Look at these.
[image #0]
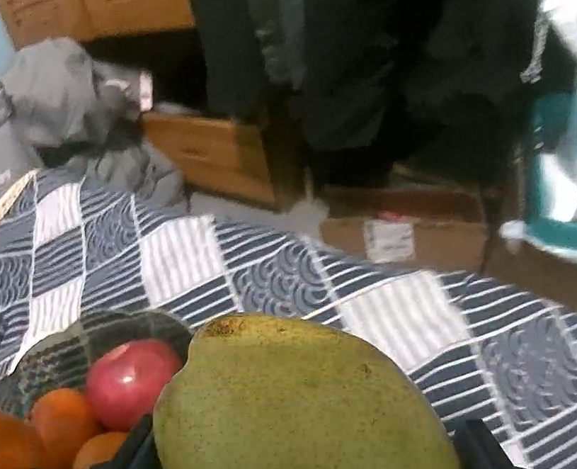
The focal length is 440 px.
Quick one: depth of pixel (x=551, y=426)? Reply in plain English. About 23.2 cm from the camera.
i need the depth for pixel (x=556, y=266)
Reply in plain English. Around 41.4 cm.
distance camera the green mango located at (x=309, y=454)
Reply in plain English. It's 7.7 cm away.
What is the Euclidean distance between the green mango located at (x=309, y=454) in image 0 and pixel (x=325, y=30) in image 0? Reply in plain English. ~47.3 cm
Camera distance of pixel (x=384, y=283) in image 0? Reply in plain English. It's about 31.1 cm away.
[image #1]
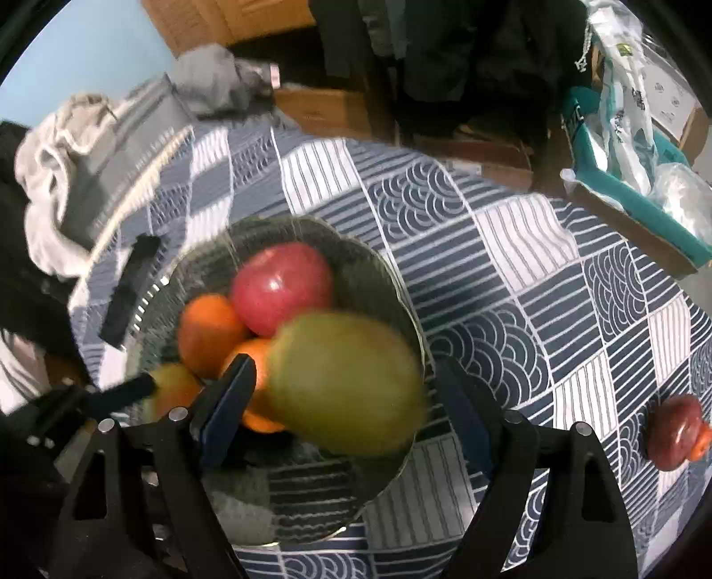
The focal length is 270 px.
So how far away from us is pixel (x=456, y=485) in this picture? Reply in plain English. Maybe 12.6 cm.
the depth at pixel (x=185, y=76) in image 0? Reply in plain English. It's roughly 94.9 cm from the lens.
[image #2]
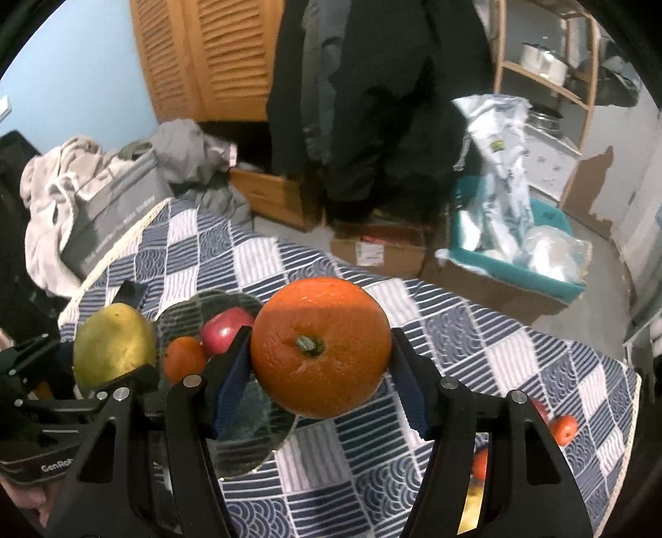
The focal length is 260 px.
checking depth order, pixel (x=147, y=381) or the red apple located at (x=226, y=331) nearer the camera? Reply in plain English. The closer one is pixel (x=147, y=381).
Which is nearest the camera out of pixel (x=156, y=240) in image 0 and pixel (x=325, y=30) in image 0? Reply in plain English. Pixel (x=156, y=240) in image 0 is closest.
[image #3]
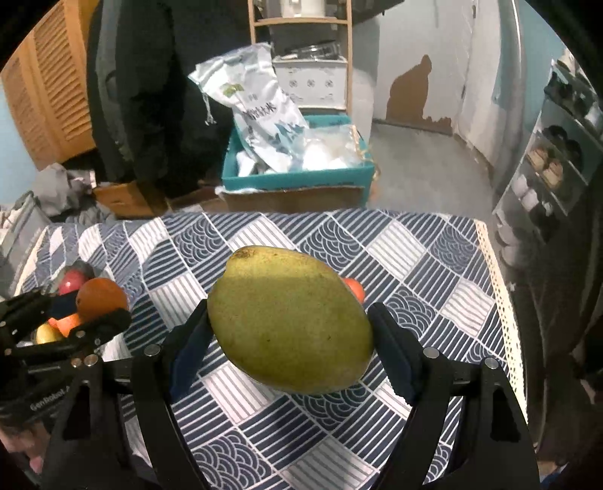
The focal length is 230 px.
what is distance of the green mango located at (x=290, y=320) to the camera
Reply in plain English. Roughly 8.4 cm.
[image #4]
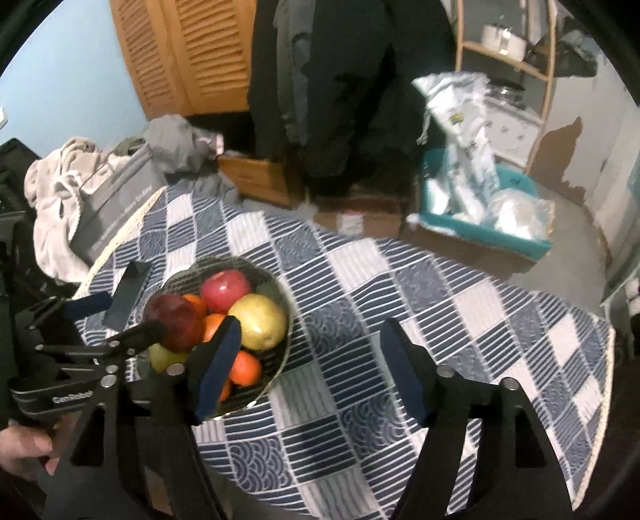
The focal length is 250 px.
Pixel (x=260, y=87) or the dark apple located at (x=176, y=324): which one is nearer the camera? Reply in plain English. Should be the dark apple located at (x=176, y=324).
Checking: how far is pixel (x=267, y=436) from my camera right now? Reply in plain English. Pixel (x=267, y=436) sits about 23.6 cm away.
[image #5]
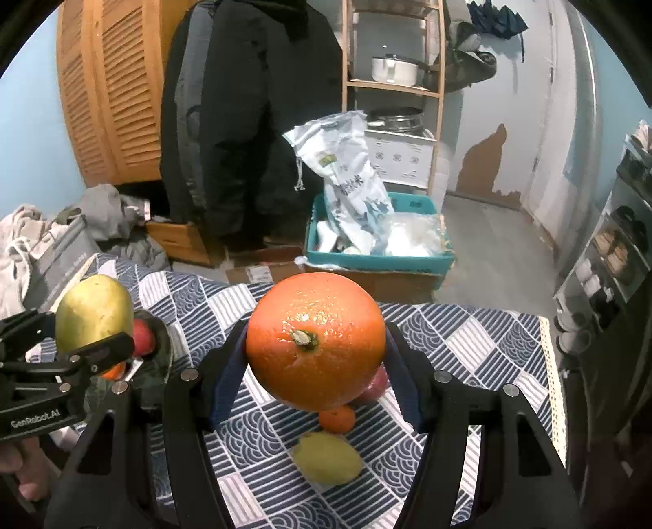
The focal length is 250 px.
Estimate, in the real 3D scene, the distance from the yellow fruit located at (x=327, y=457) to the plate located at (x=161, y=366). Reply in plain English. Approximately 30.8 cm.
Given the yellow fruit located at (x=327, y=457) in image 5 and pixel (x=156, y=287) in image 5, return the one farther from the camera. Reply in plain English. Pixel (x=156, y=287) in image 5 is farther.
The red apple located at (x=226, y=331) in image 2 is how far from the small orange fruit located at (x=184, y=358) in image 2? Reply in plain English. approx 6.3 cm
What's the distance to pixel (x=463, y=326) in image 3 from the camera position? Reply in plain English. Looks like 24.6 cm.
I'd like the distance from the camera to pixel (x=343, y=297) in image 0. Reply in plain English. Looks like 31.4 cm.
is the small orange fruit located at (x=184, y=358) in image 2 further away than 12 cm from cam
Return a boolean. True
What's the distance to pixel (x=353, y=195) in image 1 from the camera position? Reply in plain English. 24.2 cm from the camera.
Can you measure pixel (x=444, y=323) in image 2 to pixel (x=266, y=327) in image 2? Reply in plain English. 27.5 cm
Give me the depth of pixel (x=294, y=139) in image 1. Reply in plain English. The camera is 27.2 cm from pixel (x=294, y=139) in image 1.
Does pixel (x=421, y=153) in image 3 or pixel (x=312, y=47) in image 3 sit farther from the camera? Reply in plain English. Pixel (x=421, y=153) in image 3 is further.
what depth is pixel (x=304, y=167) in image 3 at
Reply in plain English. About 51.4 cm.
